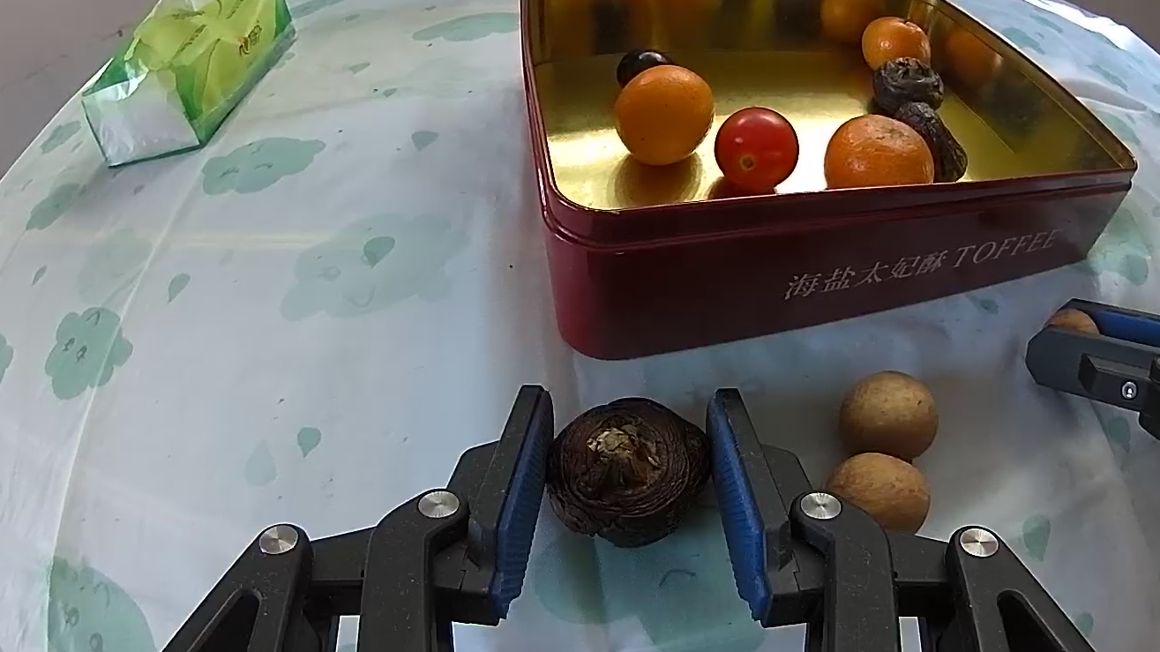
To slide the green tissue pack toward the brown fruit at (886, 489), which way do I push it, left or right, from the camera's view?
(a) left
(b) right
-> (b) right
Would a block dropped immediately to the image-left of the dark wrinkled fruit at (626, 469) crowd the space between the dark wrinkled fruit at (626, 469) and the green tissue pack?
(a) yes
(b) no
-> (a) yes
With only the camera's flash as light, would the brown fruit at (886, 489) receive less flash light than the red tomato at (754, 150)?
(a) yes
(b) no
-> (b) no
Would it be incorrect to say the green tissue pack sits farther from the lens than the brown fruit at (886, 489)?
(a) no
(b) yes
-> (a) no
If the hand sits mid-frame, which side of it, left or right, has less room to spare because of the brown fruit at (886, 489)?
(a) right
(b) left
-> (a) right
